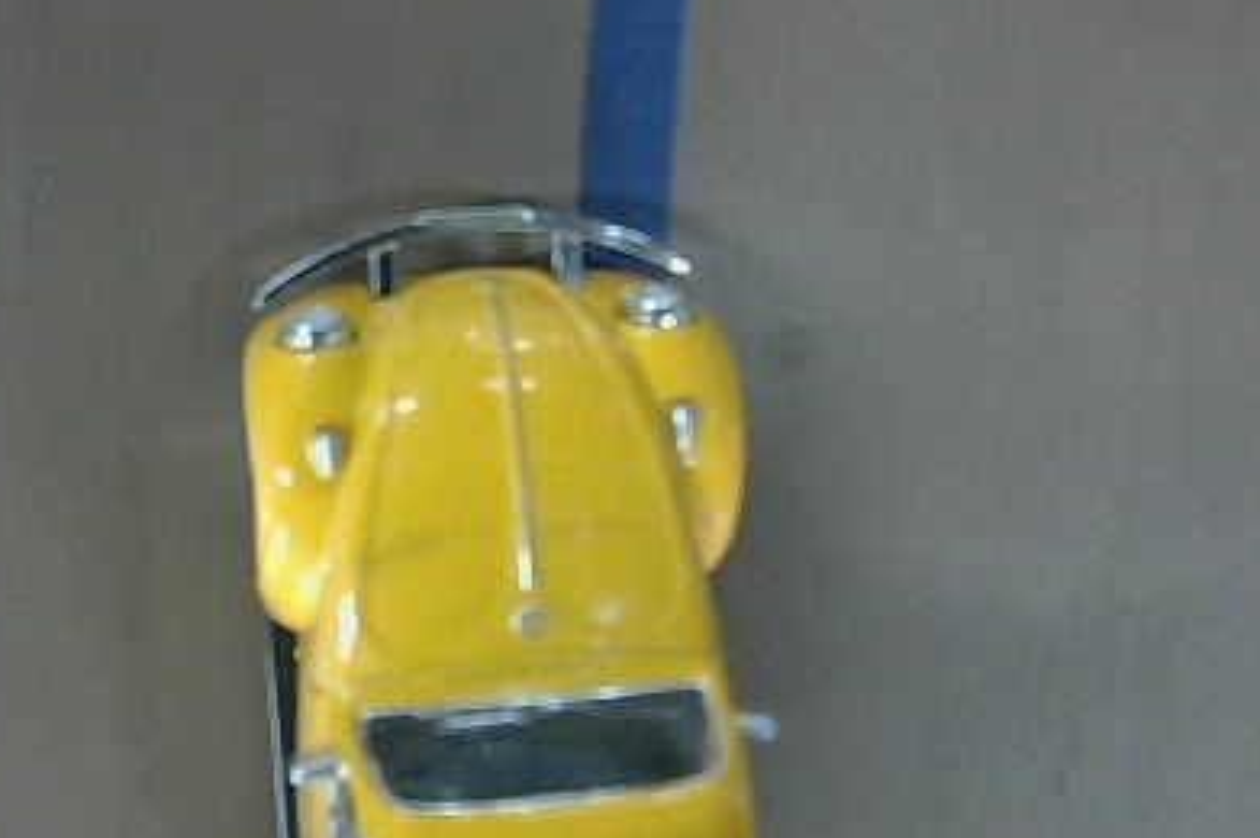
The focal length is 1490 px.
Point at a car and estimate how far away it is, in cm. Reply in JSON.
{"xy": [494, 388], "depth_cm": 13.6}
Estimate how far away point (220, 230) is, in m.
0.16
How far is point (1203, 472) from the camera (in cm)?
18.0
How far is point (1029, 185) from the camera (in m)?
0.17
